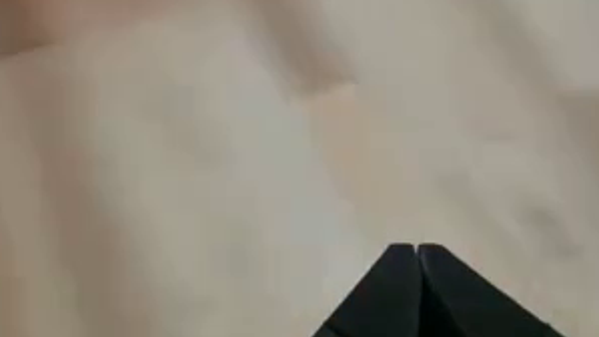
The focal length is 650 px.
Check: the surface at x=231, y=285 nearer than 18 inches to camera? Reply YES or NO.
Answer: YES
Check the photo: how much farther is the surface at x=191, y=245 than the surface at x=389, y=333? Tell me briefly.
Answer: About 8.9 inches.
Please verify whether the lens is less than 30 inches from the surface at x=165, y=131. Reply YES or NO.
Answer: YES
